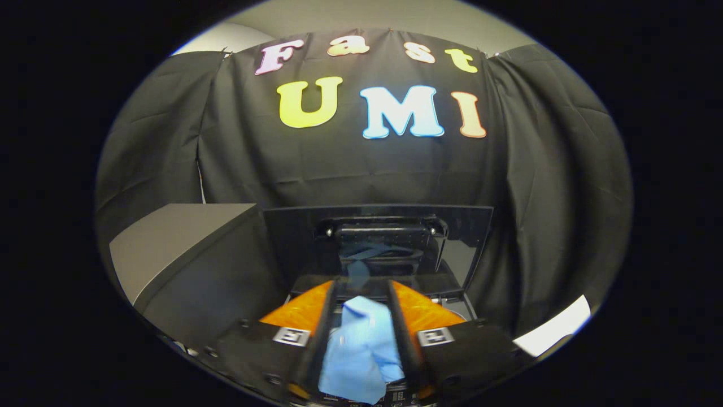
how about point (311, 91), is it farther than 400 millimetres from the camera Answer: yes
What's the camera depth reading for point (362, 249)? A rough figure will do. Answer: about 288 millimetres
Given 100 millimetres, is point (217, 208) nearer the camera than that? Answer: no
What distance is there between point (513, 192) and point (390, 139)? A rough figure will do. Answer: about 617 millimetres
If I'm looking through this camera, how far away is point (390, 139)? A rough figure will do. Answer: about 719 millimetres
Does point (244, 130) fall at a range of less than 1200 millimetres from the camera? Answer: yes
